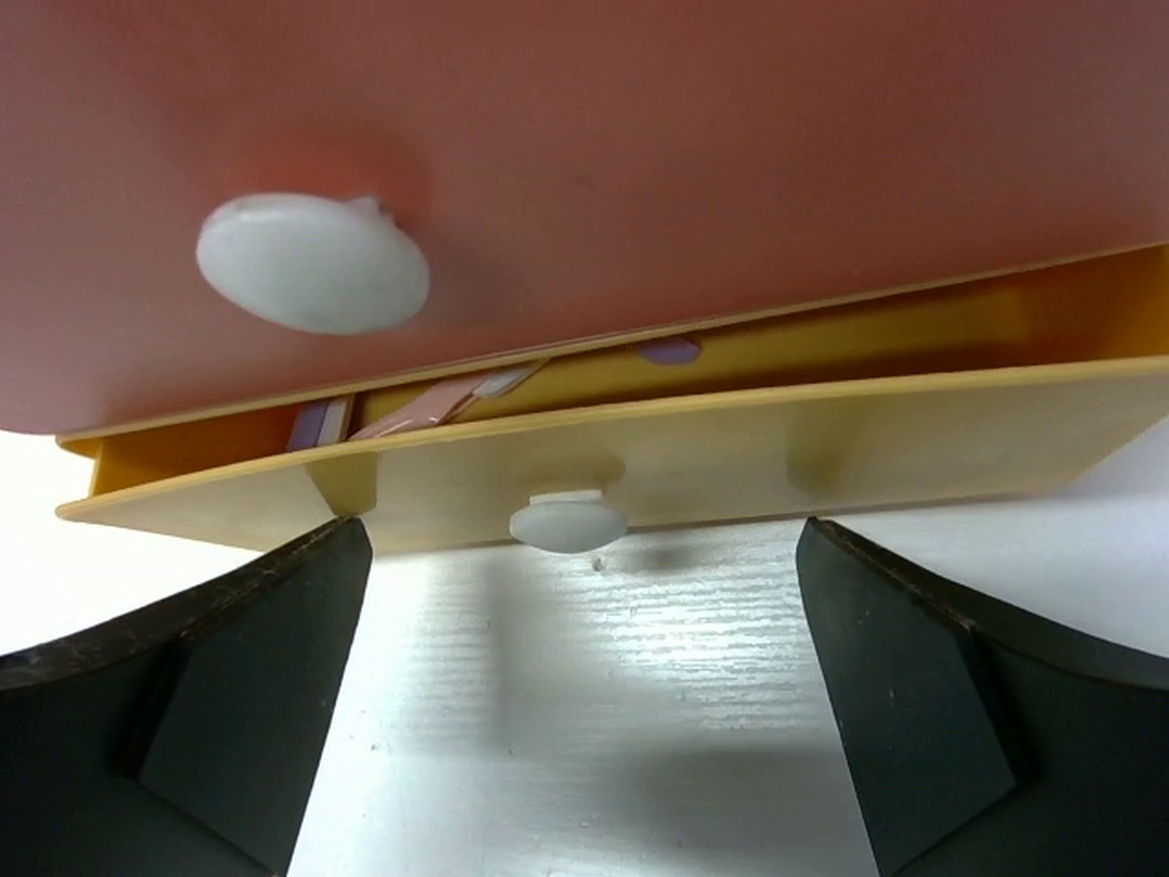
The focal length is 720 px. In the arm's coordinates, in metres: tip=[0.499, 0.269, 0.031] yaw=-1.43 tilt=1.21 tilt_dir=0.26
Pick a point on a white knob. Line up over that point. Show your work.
White knob: at (574, 521)
Going straight down, the gripper lands at: (578, 536)
Offset right in the picture ≈ 0.007 m
Offset up in the picture ≈ -0.002 m
Picture right, in the arm's axes = (cos(yaw), sin(yaw)) = (cos(-1.43), sin(-1.43)) = (0.140, -0.990)
Picture up, in the arm's axes = (-sin(yaw), cos(yaw)) = (0.990, 0.140)
Move = offset right · picture right + offset up · picture up = 0.007 · (0.140, -0.990) + (-0.002) · (0.990, 0.140) = (-0.001, -0.007) m
Target = tip + move = (0.499, 0.269) + (-0.001, -0.007) = (0.498, 0.262) m
Length of the move = √((-0.001)² + (-0.007)²) = 0.007 m
Already lined up (within 0.02 m)? 0.007 < 0.02, so yes
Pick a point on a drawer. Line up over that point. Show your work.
Drawer: at (983, 388)
Going straight down, the gripper lands at: (578, 536)
Offset right in the picture ≈ 0.069 m
Offset up in the picture ≈ 0.003 m
Picture right, in the arm's axes = (cos(yaw), sin(yaw)) = (cos(-1.43), sin(-1.43)) = (0.140, -0.990)
Picture up, in the arm's axes = (-sin(yaw), cos(yaw)) = (0.990, 0.140)
Move = offset right · picture right + offset up · picture up = 0.069 · (0.140, -0.990) + 0.003 · (0.990, 0.140) = (0.013, -0.068) m
Target = tip + move = (0.499, 0.269) + (0.013, -0.068) = (0.512, 0.201) m
Length of the move = √(0.013² + (-0.068)²) = 0.069 m
Already lined up (within 0.02 m)? 0.069 ≥ 0.02, so no
